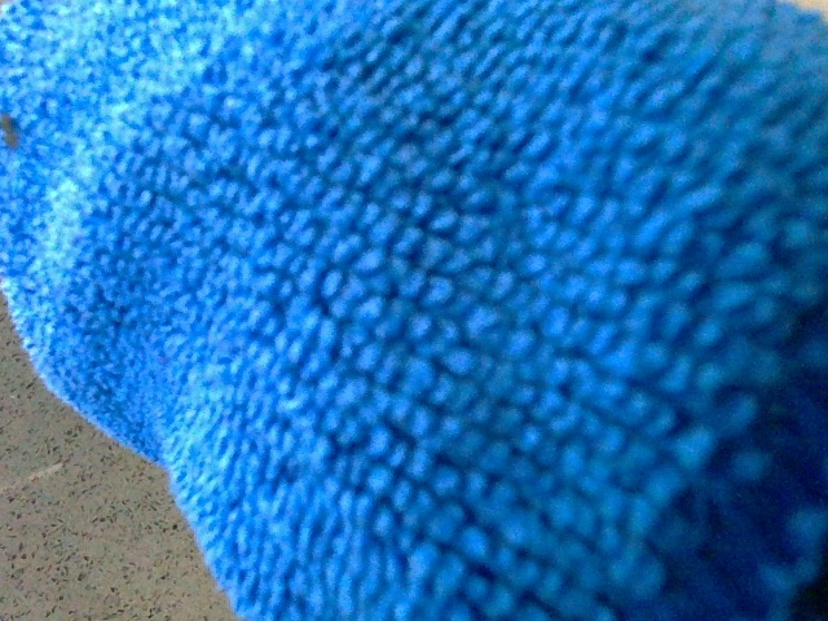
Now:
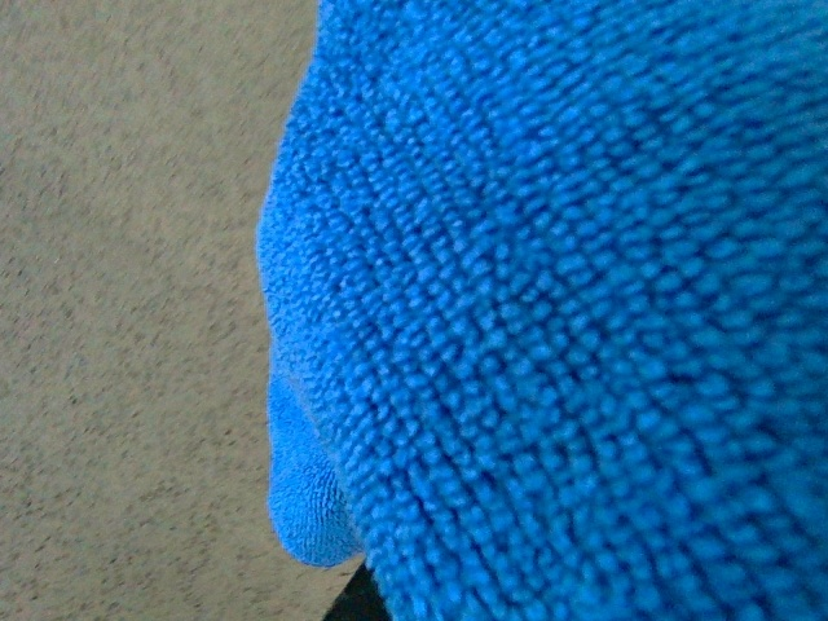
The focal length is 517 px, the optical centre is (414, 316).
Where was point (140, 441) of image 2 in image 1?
hidden
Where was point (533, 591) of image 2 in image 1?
on the gripper
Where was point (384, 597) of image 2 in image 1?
on the gripper
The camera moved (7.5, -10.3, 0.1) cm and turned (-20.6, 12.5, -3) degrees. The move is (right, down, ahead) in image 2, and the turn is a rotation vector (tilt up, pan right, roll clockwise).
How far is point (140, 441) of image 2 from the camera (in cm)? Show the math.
Match in image 1: hidden, so can't triangulate
Depth by eye ≈ 28.0 cm
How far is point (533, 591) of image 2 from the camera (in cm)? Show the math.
Match in image 1: it moves with the camera, so can't triangulate
Depth by eye ≈ 5.2 cm
